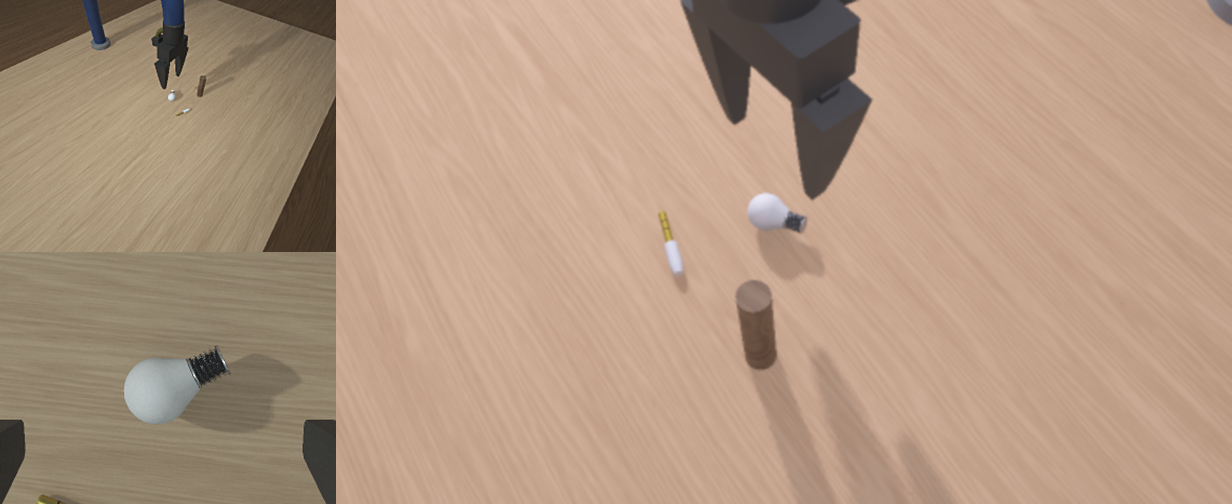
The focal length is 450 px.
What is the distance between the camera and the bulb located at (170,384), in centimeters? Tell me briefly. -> Close to 17.7 cm.
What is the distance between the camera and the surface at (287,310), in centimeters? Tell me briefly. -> Close to 19.3 cm.
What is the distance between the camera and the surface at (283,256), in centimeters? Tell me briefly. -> Close to 18.7 cm.
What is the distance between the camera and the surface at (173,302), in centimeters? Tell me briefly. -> Close to 19.3 cm.
